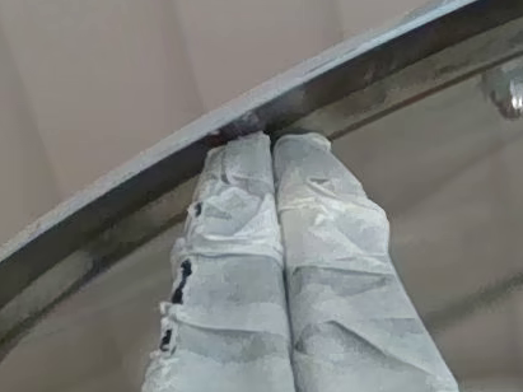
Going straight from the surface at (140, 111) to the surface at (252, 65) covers 2.2 inches.
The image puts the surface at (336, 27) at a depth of 15.5 inches.
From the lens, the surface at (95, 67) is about 14.2 inches away.
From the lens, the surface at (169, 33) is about 14.5 inches away.
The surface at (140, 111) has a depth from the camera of 14.8 inches.
